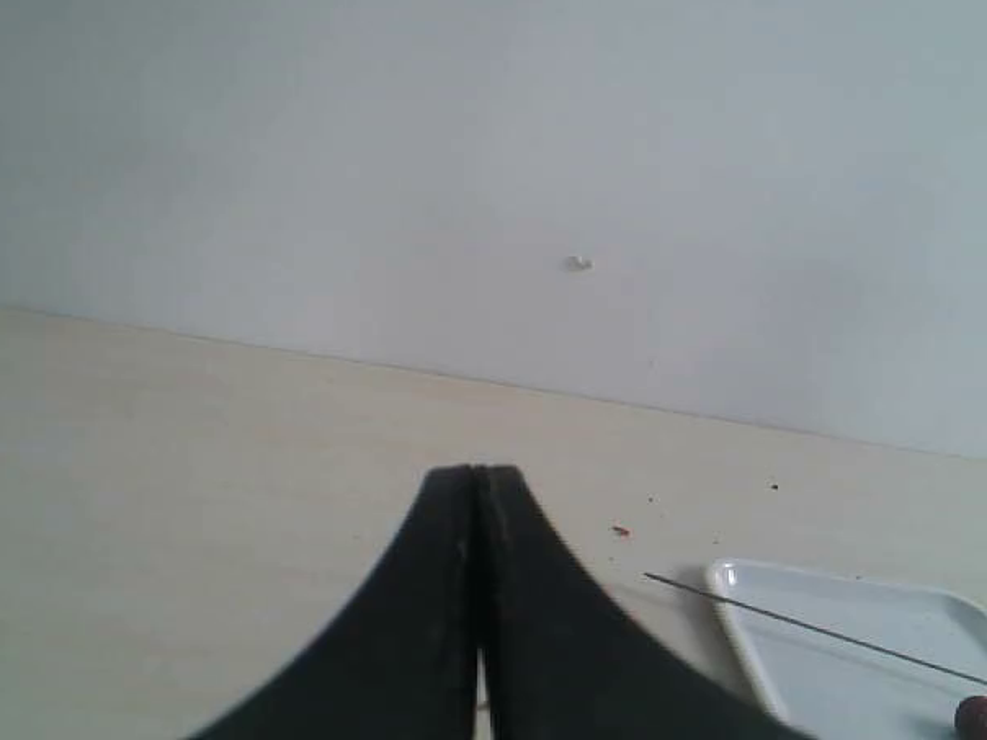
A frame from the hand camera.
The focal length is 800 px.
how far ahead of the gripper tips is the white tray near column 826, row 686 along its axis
236 mm
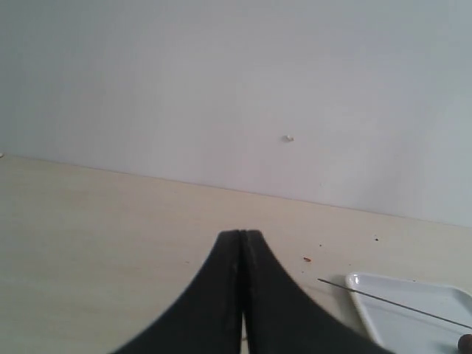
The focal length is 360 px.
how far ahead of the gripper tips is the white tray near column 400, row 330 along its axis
236 mm
